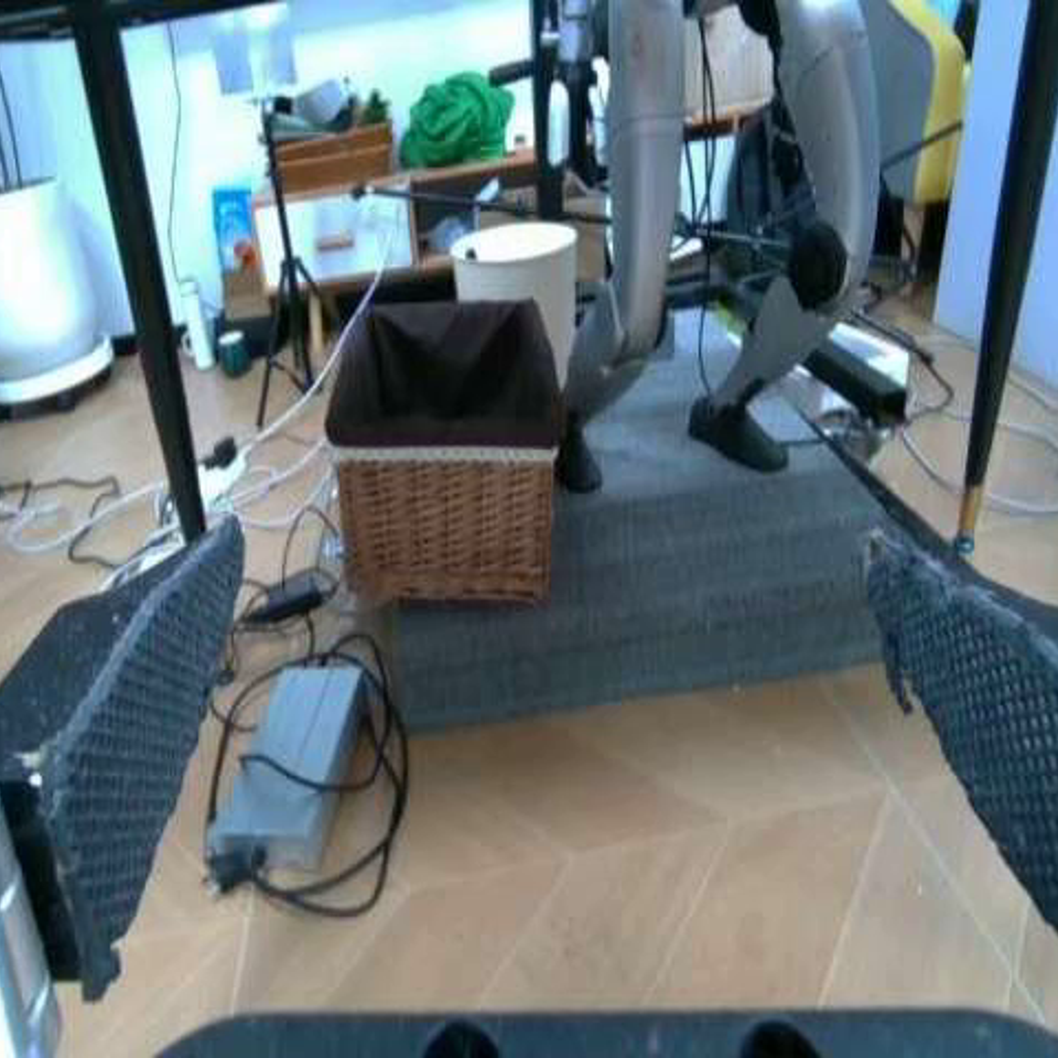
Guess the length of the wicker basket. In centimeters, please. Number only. 45
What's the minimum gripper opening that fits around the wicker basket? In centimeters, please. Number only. 29
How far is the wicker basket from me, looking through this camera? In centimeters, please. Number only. 93
